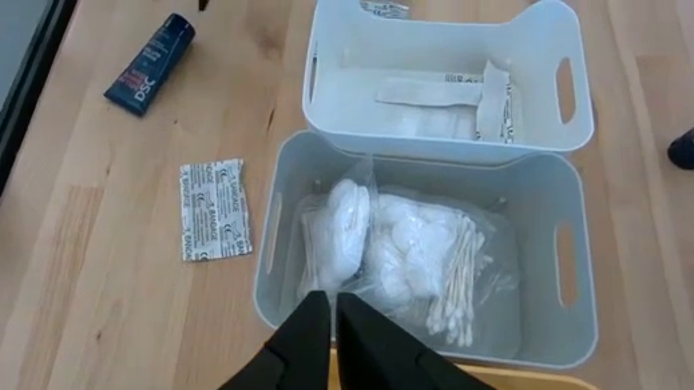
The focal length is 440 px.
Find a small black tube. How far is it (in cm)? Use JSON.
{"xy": [131, 92], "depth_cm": 40.2}
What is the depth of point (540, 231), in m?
0.307
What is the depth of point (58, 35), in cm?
45.1
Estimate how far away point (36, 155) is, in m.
0.396
